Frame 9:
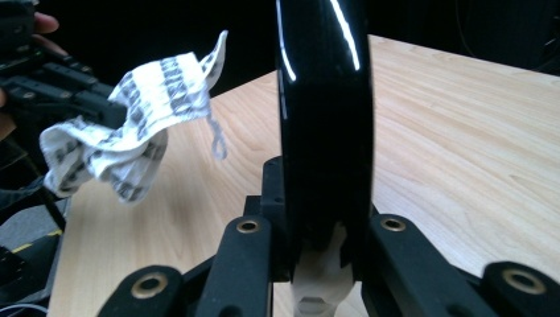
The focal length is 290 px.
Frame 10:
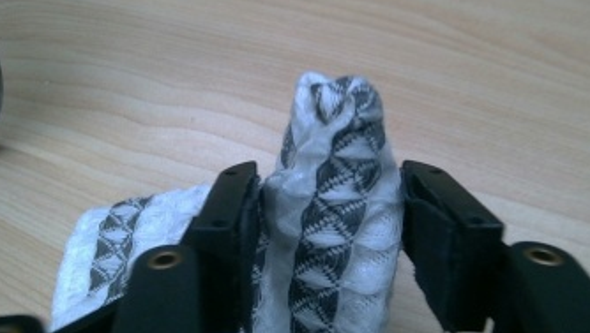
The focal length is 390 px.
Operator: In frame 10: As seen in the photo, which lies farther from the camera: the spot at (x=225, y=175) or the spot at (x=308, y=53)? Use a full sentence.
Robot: Of the spot at (x=225, y=175) and the spot at (x=308, y=53), the one with the larger depth is the spot at (x=308, y=53).
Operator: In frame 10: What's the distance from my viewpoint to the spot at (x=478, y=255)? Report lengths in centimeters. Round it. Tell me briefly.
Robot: The depth of the spot at (x=478, y=255) is 7 centimetres.
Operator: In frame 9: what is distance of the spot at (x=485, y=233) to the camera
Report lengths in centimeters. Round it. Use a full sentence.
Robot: The spot at (x=485, y=233) appears at a camera distance of 22 centimetres.
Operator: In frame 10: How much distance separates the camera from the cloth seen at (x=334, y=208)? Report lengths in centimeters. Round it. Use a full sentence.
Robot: Relative to the camera, the cloth seen at (x=334, y=208) sits at a depth of 9 centimetres.
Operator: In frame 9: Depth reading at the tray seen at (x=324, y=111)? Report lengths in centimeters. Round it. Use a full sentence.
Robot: The distance from the camera to the tray seen at (x=324, y=111) is 5 centimetres.
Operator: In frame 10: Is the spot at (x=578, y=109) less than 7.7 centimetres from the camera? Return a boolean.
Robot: false
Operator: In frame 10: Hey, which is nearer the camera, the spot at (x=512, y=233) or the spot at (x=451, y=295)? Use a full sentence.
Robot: Measured from the camera, the closer of the spot at (x=512, y=233) and the spot at (x=451, y=295) is the spot at (x=451, y=295).
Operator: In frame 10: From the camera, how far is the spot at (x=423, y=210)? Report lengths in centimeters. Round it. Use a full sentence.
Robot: Looking through the camera, the spot at (x=423, y=210) is about 8 centimetres away.
